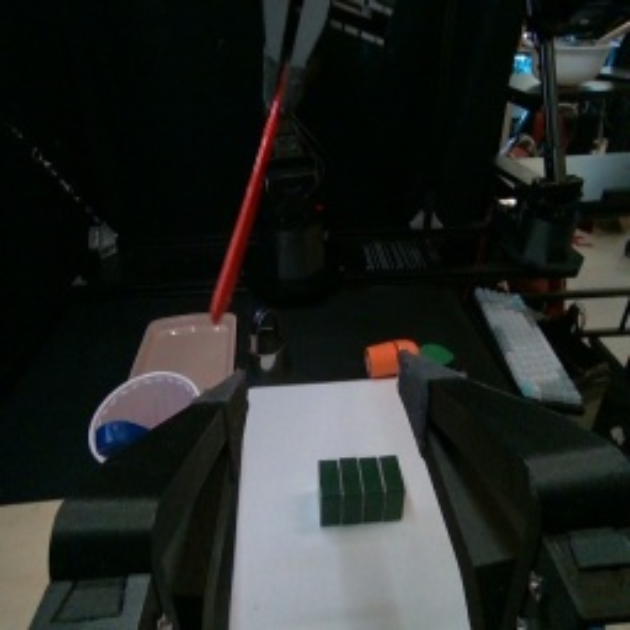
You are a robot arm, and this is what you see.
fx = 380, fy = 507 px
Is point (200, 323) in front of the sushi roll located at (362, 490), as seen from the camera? No
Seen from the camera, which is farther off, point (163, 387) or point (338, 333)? Point (338, 333)
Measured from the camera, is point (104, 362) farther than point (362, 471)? Yes
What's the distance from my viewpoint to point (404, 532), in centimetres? Roughly 41.5 centimeters
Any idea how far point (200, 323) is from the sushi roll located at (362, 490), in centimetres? Roughly 39.4 centimeters
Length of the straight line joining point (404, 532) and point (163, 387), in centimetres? Roughly 29.1 centimeters
